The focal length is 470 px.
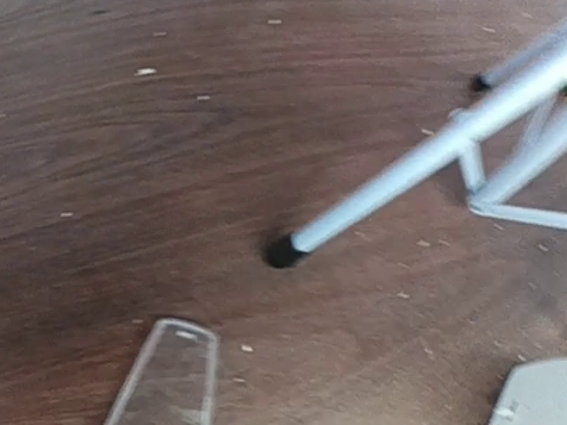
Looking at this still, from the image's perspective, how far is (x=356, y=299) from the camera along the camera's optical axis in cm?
32.5

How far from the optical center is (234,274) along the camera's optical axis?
0.313 metres

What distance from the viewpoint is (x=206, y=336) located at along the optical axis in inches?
11.41

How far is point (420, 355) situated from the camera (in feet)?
1.039

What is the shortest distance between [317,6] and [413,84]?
0.130 metres

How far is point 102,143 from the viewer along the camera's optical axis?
1.095 ft

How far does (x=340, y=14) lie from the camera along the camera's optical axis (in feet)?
1.515

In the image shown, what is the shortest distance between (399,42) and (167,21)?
0.773ft

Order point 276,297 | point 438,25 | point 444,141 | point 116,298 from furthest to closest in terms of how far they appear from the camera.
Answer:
point 438,25 > point 276,297 > point 116,298 > point 444,141

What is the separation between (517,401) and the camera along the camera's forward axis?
0.296 m

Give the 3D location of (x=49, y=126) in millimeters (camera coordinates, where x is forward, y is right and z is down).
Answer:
(330, -180, -67)

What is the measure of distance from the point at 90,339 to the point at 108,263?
5.2cm

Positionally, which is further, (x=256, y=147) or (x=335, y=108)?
(x=335, y=108)

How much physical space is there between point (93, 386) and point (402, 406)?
7.99 inches

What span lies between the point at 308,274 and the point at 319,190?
2.70 inches

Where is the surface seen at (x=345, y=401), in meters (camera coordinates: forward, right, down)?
(0.291, 0.041, 0.124)

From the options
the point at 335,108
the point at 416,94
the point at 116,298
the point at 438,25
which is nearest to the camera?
the point at 116,298

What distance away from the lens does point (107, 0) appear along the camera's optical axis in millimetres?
402

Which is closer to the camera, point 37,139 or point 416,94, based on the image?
point 37,139

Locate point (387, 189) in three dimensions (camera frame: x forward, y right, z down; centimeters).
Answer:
(25.6, 5.7, -1.3)

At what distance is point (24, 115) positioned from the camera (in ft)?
1.079

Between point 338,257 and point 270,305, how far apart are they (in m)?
0.062
